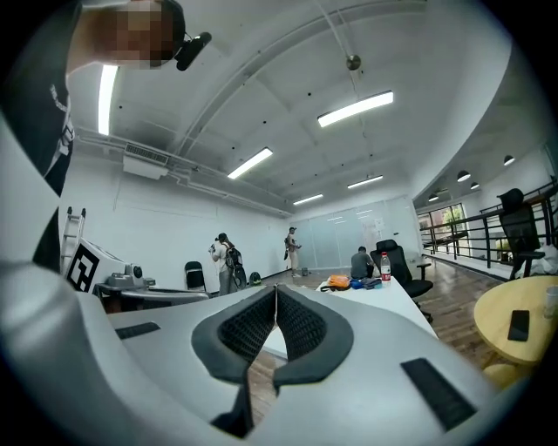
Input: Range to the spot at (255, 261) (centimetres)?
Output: Looks like 460.8 cm.
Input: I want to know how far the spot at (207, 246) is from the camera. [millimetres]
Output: Roughly 3346 mm from the viewpoint.
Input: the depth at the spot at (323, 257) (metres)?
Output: Approximately 5.332 m.
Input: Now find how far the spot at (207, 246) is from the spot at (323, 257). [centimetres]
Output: ~449.2 cm
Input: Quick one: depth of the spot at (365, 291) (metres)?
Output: Depth: 0.716 m.
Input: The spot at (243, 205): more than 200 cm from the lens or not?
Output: yes
